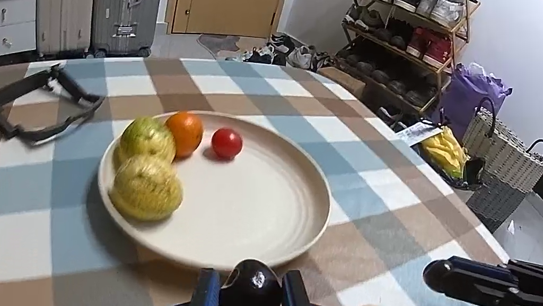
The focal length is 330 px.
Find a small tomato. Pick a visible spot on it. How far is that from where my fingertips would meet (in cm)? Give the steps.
Where the fingertips would meet: pixel (250, 278), depth ≈ 13.1 cm
Small tomato: pixel (227, 142), depth ≈ 31.3 cm
Ahead = object depth − fingertip depth = 31.3 − 13.1 = 18.2 cm
Right of the fingertips ≈ -2.2 cm
Down from the fingertips ≈ -8.4 cm
Total distance = √(ahead² + right² + down²) = √(18.2² + (-2.2)² + (-8.4)²) = 20.2 cm
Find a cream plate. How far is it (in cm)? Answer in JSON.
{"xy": [301, 244], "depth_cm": 24.7}
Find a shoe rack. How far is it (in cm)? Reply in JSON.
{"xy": [408, 15], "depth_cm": 137.7}
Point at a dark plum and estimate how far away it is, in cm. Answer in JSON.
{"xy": [251, 297], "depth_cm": 12.2}
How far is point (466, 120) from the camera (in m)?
1.097
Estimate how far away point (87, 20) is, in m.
1.314
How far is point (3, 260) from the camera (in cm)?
18.1
